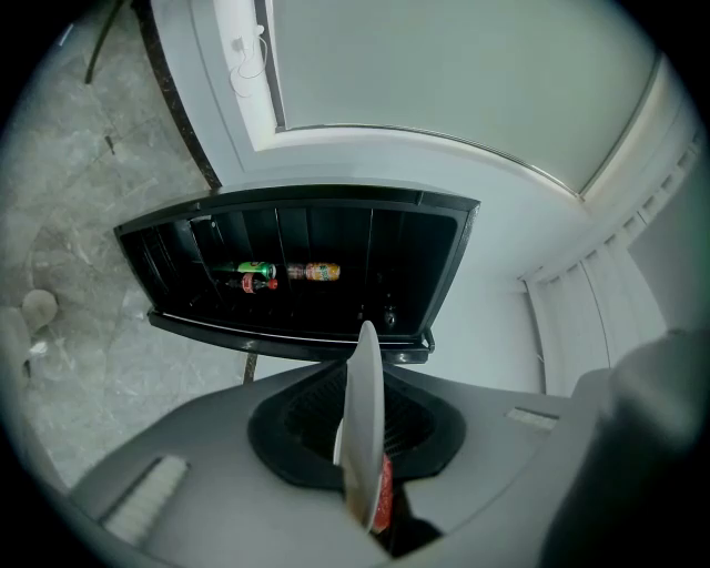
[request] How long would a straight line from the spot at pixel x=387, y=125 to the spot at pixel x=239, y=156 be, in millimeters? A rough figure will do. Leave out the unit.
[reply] 687
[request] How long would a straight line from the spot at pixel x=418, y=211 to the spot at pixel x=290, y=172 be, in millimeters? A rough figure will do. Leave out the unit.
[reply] 675
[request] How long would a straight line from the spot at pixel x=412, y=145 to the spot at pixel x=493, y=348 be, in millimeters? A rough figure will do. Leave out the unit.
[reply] 1523
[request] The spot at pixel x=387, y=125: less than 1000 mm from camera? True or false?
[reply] true
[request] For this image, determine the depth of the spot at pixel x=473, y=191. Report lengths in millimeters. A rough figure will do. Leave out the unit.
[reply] 649
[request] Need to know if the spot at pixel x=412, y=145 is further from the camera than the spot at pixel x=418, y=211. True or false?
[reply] true
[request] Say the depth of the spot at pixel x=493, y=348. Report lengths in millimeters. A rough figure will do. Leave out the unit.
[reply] 1089
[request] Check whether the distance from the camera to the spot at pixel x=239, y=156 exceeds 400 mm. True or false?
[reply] true
